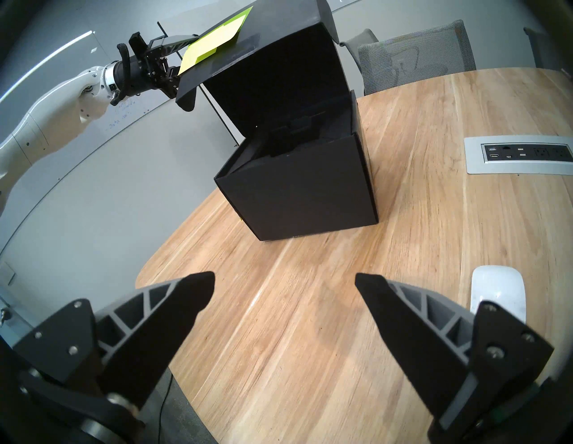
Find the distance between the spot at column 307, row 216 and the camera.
353 millimeters
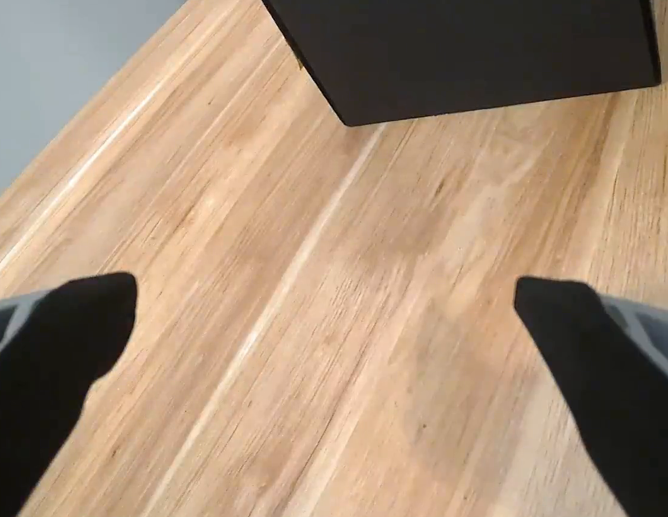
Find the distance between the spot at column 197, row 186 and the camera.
496 millimeters
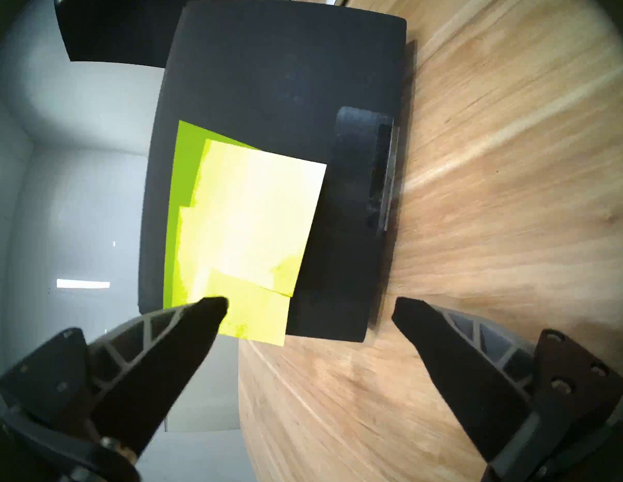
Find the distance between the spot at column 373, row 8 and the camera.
205 millimeters
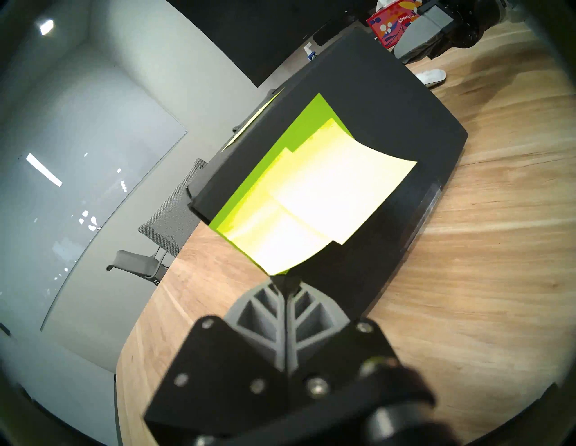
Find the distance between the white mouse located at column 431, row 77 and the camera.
313 millimeters
